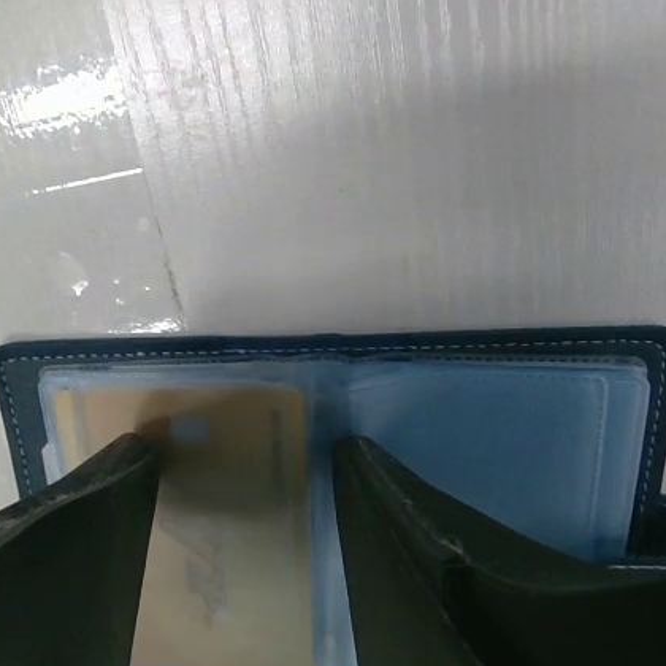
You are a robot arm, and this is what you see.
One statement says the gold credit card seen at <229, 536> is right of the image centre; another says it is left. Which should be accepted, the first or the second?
the second
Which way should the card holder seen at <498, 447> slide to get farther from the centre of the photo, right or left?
right
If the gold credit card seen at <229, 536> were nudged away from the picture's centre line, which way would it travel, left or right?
left
